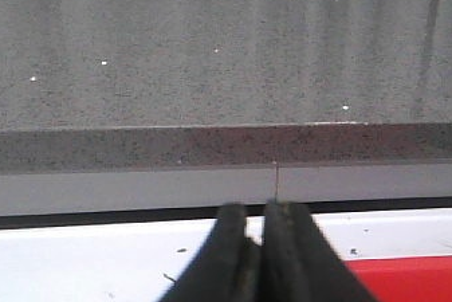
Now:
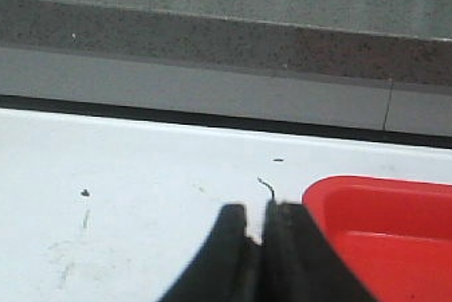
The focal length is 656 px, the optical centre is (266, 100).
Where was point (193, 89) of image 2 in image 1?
[96, 192]
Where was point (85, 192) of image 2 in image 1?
out of view
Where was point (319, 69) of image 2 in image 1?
[210, 160]
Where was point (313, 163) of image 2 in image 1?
hidden
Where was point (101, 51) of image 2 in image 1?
[2, 170]
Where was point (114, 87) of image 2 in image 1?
[19, 201]
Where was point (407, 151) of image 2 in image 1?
hidden
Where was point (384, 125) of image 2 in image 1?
[274, 200]
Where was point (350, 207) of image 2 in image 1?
hidden
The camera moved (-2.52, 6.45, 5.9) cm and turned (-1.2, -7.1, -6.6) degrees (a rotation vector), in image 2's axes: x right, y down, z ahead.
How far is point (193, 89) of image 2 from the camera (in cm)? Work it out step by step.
Same point in image 1: (96, 192)
Lens distortion: small
Without the rotation = (96, 192) rotated by (1.2, 7.1, 6.6) degrees = (172, 161)
Parallax in y = 161 - 89 = 72 px
Pixels from centre = 161 - 100 = 61 px
Depth = (focal length * move down - pixels from centre * move ahead) / parallax = (656 * 6.45 - 61 * 5.9) / 72 = (4231.2 - 359.9) / 72 = 3871.3 / 72 = 53.8 cm
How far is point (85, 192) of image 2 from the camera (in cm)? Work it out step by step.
Same point in image 1: out of view, so can't triangulate
Depth ≈ 44.4 cm
